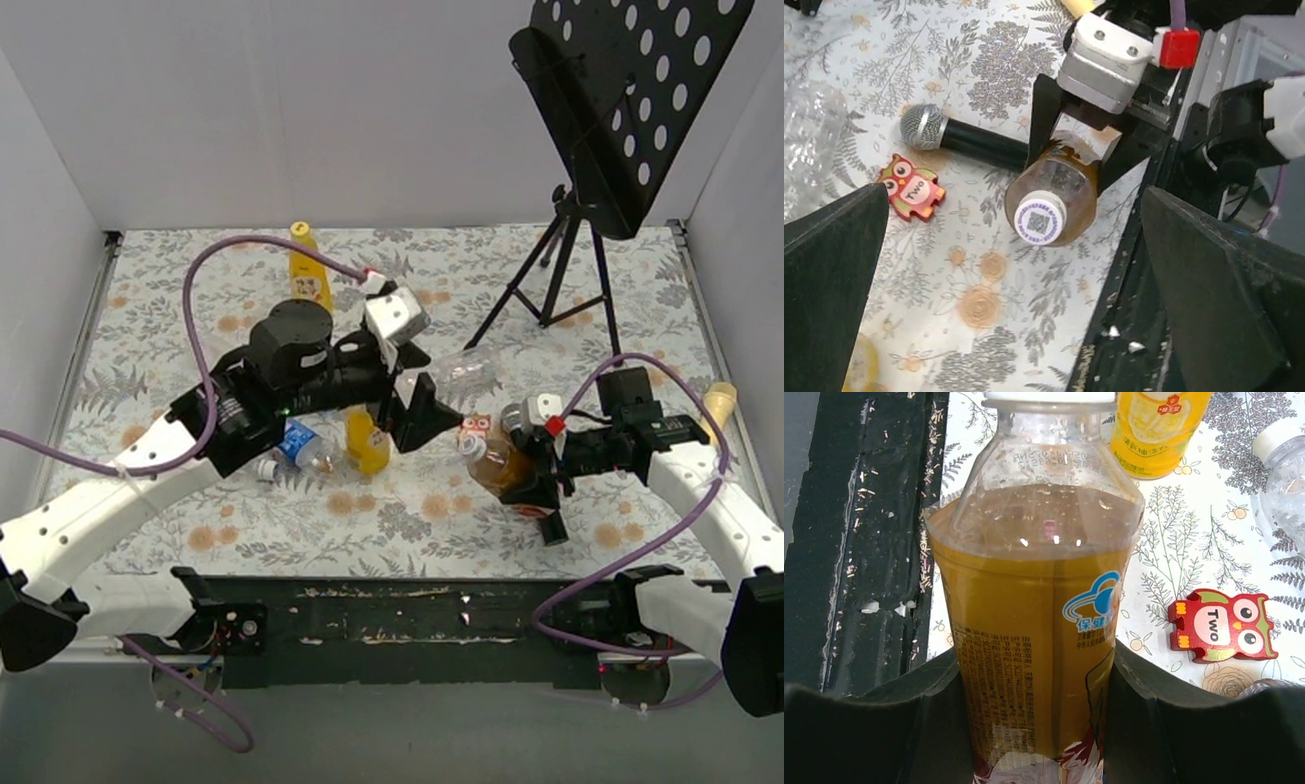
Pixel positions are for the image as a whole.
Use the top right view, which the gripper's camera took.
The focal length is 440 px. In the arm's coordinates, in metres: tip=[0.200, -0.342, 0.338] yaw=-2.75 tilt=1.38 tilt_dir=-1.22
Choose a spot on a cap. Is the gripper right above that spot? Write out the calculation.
Cap: at (1042, 219)
Going straight down, the gripper lands at: (952, 314)
Error right in the image ≈ 0.036 m
Error up in the image ≈ 0.029 m
Image right, in the arm's axes = (cos(yaw), sin(yaw)) = (cos(-2.75), sin(-2.75)) = (-0.924, -0.382)
Image up, in the arm's axes = (-sin(yaw), cos(yaw)) = (0.382, -0.924)
Move = error right * image right + error up * image up = 0.036 * (-0.924, -0.382) + 0.029 * (0.382, -0.924) = (-0.022, -0.041) m
Goal = tip + move = (0.200, -0.342) + (-0.022, -0.041) = (0.178, -0.383) m
Distance to move = sqrt((-0.022)^2 + (-0.041)^2) = 0.047 m
Lined up (within 0.02 m)? 0.047 >= 0.02, so no
